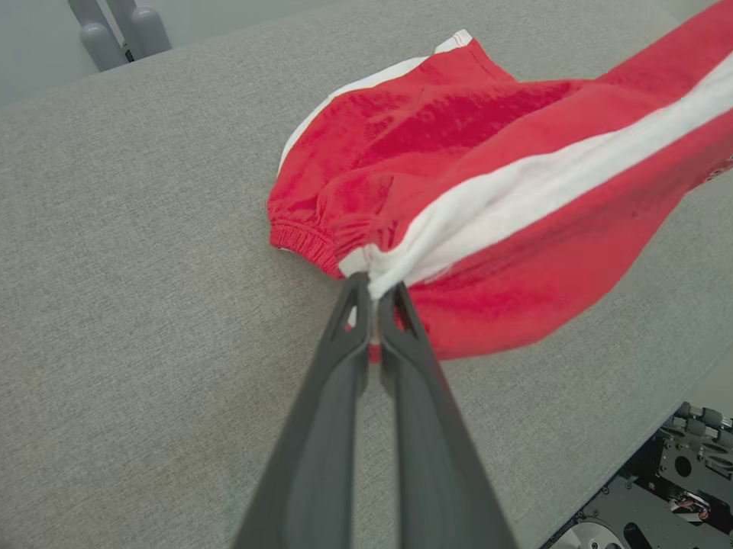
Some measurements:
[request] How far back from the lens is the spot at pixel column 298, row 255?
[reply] 26.5 cm
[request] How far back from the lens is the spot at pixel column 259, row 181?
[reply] 28.1 cm
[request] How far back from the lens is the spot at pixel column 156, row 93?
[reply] 30.9 cm
